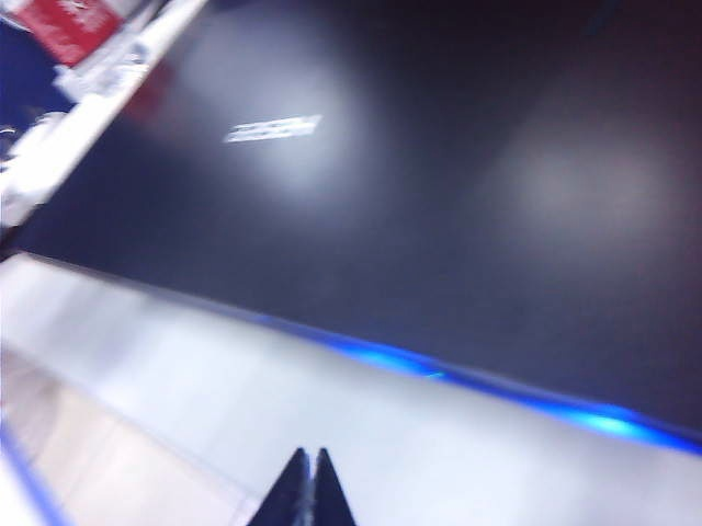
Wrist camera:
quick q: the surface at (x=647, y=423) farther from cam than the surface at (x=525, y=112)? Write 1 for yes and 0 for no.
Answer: 0
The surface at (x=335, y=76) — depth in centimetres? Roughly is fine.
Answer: approximately 19 centimetres
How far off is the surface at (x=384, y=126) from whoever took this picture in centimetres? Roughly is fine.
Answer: approximately 16 centimetres
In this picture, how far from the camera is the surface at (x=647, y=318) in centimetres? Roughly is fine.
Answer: approximately 8 centimetres
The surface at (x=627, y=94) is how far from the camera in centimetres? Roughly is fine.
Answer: approximately 11 centimetres
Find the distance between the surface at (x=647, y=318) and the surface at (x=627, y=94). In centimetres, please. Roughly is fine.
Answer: approximately 6 centimetres
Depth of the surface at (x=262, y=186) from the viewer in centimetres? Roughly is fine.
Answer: approximately 17 centimetres
